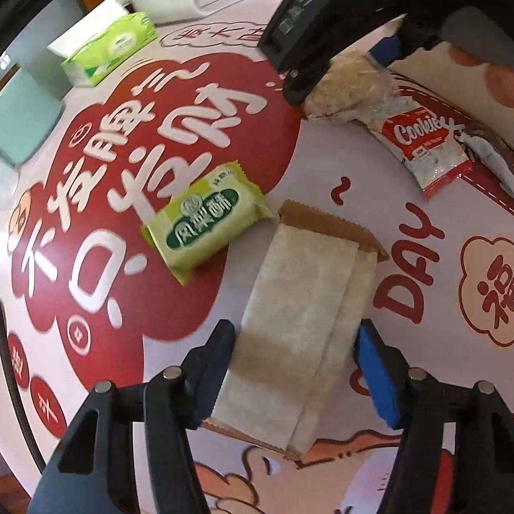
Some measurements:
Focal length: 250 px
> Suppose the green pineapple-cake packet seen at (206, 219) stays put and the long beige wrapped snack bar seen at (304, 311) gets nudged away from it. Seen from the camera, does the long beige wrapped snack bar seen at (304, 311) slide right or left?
right
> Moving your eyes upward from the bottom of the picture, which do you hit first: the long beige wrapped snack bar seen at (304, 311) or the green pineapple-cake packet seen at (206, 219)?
the long beige wrapped snack bar
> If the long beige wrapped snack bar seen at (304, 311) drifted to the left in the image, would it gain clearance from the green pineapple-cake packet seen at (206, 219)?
no
